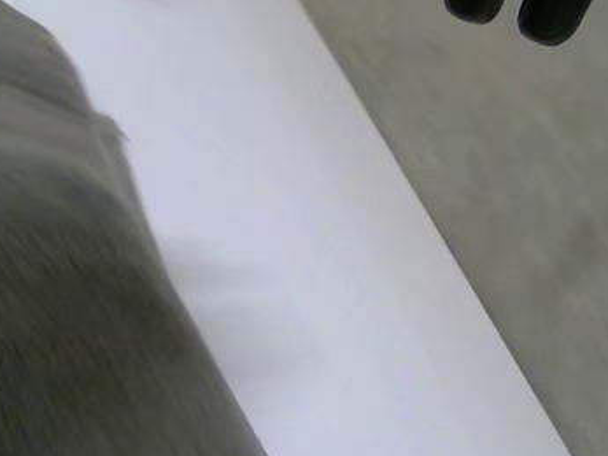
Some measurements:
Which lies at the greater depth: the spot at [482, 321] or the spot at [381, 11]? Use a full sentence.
In this photo, of the spot at [482, 321] and the spot at [381, 11], the more distant one is the spot at [381, 11].
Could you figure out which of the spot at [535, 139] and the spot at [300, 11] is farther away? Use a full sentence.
Between the spot at [535, 139] and the spot at [300, 11], the one lying at greater depth is the spot at [300, 11].
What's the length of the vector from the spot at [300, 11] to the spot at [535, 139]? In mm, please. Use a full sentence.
The spot at [300, 11] and the spot at [535, 139] sit about 308 millimetres from each other.
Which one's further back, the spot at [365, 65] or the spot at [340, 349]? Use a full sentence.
Of the spot at [365, 65] and the spot at [340, 349], the more distant from the viewpoint is the spot at [365, 65].
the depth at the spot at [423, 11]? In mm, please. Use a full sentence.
The camera is separated from the spot at [423, 11] by 722 millimetres.
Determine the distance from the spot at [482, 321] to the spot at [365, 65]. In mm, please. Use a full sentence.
The segment joining the spot at [482, 321] and the spot at [365, 65] has a length of 304 millimetres.
